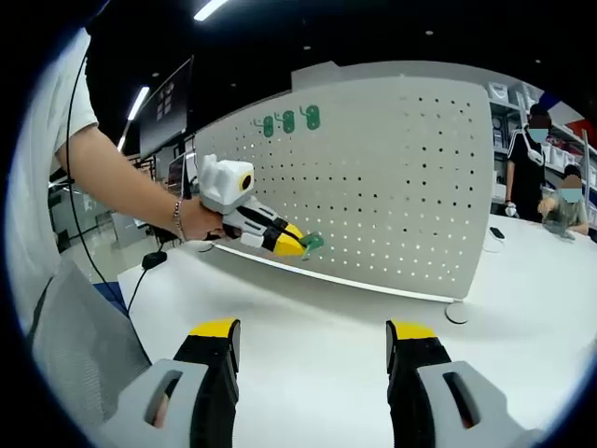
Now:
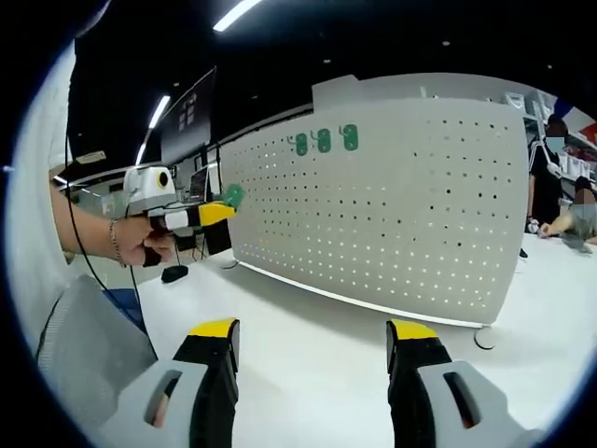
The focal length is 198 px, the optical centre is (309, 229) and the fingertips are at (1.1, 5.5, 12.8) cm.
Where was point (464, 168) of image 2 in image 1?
[438, 142]
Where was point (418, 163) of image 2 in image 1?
[394, 138]
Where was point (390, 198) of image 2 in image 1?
[365, 173]
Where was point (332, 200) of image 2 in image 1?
[308, 177]
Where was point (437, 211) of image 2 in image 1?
[411, 185]
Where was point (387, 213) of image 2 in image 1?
[362, 188]
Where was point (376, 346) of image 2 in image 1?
[353, 322]
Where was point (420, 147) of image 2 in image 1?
[395, 122]
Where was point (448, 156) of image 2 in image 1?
[422, 131]
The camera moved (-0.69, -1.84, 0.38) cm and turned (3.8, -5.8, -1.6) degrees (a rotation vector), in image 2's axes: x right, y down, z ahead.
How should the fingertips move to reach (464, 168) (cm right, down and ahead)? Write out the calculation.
Match in image 1: (438, 142)
Lens distortion: too large to triangulate
Depth ≈ 20.6 cm
Right of the camera ≈ 21.8 cm
Down from the camera ≈ -8.6 cm
Offset = (right, down, depth) - fingertips = (21.8, -8.6, 20.6) - (1.1, 5.5, 12.8) = (20.7, -14.1, 7.8) cm
If I closed now, would that point be between the fingertips? no
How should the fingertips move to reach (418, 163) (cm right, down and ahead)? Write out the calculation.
Match in image 1: (394, 138)
Lens distortion: too large to triangulate
Depth ≈ 24.7 cm
Right of the camera ≈ 15.9 cm
Down from the camera ≈ -9.6 cm
Offset = (right, down, depth) - fingertips = (15.9, -9.6, 24.7) - (1.1, 5.5, 12.8) = (14.8, -15.1, 11.9) cm
If I closed now, would that point be between the fingertips? no
